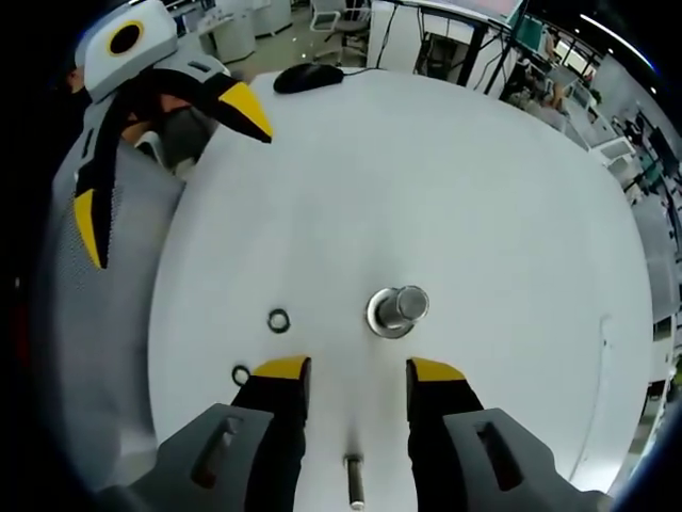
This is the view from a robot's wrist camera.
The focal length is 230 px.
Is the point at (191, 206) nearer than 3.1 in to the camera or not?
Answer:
No.
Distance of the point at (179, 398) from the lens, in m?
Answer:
Roughly 0.132 m.
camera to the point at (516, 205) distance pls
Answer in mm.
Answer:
Roughly 206 mm.
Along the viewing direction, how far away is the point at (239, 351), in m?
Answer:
Roughly 0.152 m.
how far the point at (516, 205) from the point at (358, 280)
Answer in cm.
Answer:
Roughly 20.6 cm.
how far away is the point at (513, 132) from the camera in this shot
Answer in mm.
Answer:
Roughly 259 mm.
